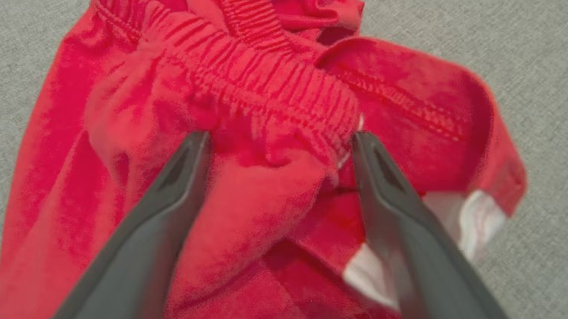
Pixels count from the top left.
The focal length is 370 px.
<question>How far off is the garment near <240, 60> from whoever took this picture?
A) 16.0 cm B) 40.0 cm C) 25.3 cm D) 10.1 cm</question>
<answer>D</answer>
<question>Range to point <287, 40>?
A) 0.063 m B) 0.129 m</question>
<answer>B</answer>
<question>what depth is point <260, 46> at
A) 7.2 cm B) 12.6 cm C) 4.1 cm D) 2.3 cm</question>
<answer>B</answer>
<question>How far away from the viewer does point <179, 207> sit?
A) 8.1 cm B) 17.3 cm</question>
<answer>A</answer>
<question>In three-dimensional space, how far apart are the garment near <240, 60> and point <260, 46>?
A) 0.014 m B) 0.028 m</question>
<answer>B</answer>
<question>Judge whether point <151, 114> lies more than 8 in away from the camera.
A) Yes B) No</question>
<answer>B</answer>
